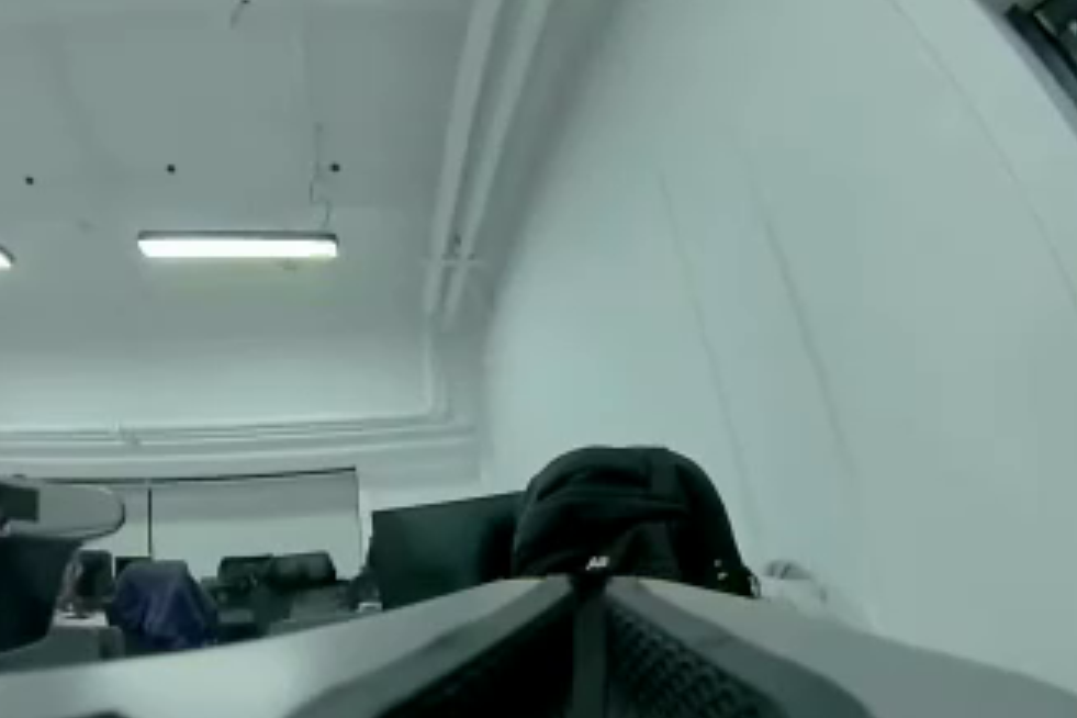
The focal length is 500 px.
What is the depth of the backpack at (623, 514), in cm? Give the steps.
True span ≈ 28.3 cm
Endpoints: (522, 506), (729, 524)
Span in the image = √((729 − 522)² + (524 − 506)²) = 208 px
Depth = focal length × true span ÷ span in the image = 500 × 28.3 ÷ 208 = 68.0 cm
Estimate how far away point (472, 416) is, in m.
3.884
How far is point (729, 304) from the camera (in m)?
1.163
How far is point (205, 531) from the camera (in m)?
3.006
